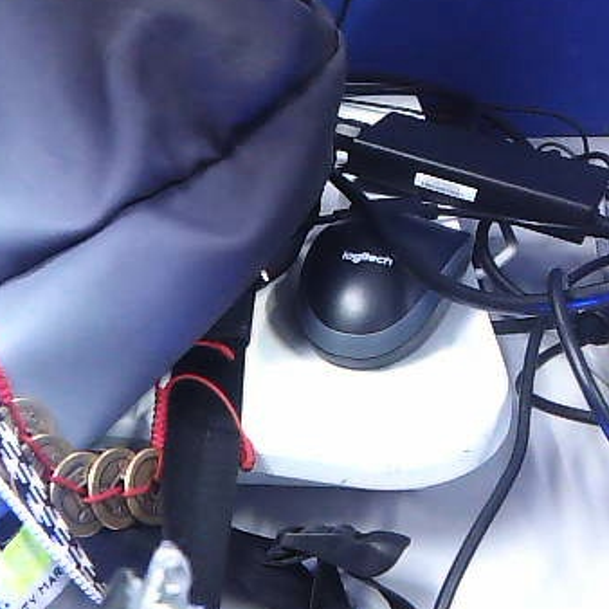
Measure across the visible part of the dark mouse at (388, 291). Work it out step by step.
Actual size ~ 5.5 cm
Edge pixels: (311, 248), (431, 315)
Apparent size = sqrt((431 - 311)**2 + (315 - 248)**2) = 137 px
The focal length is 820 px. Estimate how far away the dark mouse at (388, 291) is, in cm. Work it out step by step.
Depth = focal length * actual size / apparent size = 820 * 5.5 / 137 = 32.9 cm
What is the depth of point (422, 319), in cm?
31.0
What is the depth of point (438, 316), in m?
0.319
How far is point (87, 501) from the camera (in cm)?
25.3
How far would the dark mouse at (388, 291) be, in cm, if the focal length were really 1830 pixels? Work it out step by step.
Depth = focal length * actual size / apparent size = 1830 * 5.5 / 137 = 73.5 cm
